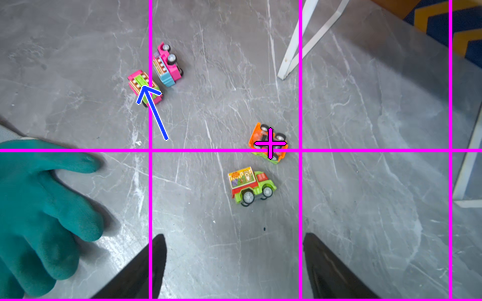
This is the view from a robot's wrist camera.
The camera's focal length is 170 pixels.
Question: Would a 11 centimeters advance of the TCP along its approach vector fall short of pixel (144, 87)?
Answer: Yes.

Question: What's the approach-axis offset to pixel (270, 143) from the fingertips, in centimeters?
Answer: 12.1 centimeters.

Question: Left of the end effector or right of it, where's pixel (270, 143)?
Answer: Right.

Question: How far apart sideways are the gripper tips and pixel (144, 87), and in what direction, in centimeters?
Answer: Left: 11.1 centimeters.

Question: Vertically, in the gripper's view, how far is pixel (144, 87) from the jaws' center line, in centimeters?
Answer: Up: 5.3 centimeters.

